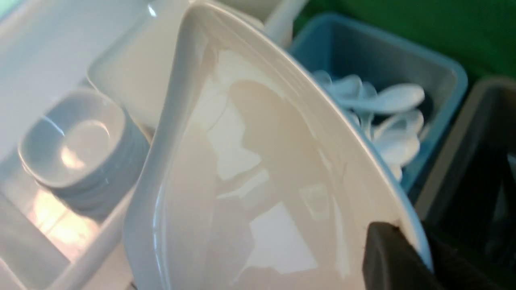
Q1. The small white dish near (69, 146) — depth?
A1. 449 mm

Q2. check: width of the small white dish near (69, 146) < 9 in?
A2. yes

